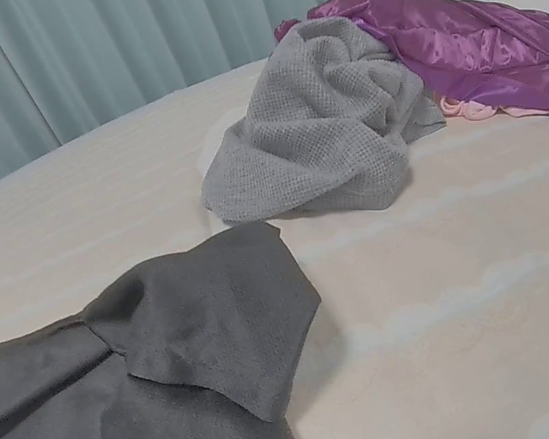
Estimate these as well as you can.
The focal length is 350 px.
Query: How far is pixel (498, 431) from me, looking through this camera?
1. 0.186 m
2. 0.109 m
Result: 2. 0.109 m
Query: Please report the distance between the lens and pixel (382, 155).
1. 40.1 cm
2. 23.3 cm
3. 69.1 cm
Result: 2. 23.3 cm
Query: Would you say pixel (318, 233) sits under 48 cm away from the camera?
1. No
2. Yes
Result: 2. Yes
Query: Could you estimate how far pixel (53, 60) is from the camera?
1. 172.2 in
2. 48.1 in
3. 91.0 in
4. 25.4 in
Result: 2. 48.1 in
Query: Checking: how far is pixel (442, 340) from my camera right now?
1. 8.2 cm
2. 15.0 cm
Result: 2. 15.0 cm
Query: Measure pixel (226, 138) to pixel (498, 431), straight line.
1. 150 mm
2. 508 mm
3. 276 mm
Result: 3. 276 mm
